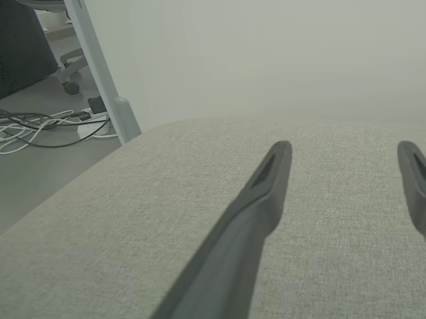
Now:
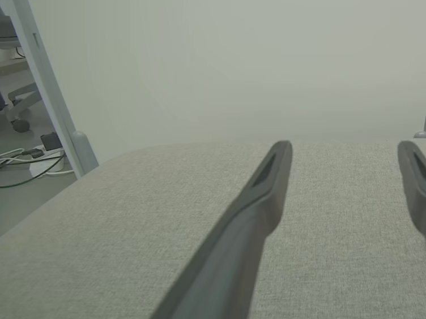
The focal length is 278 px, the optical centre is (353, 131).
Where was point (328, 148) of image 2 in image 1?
[390, 134]
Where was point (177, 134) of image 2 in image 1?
[218, 106]
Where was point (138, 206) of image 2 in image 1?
[175, 191]
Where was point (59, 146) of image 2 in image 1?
[104, 110]
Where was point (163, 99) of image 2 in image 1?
[205, 68]
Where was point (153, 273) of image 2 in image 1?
hidden
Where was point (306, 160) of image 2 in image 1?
[366, 148]
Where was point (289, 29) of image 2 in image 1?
out of view
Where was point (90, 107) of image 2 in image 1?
[132, 73]
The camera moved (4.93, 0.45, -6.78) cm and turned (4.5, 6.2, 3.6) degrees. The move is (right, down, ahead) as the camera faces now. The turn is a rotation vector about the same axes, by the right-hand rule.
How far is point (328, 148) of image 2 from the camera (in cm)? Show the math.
Match in image 1: (390, 134)
Lens distortion: small
Without the rotation = (390, 134) rotated by (-4.5, -6.2, -3.6) degrees = (361, 154)
Shift in x = 361 − 328 = 33 px
Pixels from centre = 361 − 353 = 8 px
Depth = (focal length × move right − pixels from centre × move ahead) / shift = (278 × 4.93 − 8 × (-6.78)) / 33 = (1370.54 − (-54.24)) / 33 = 1424.78 / 33 = 43.2 cm
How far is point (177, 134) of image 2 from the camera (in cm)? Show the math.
Match in image 1: (218, 106)
Lens distortion: small
Without the rotation = (218, 106) rotated by (-4.5, -6.2, -3.6) degrees = (178, 137)
Shift in y = 137 − 134 = 3 px, too small to triangulate
Depth ≈ 75.8 cm
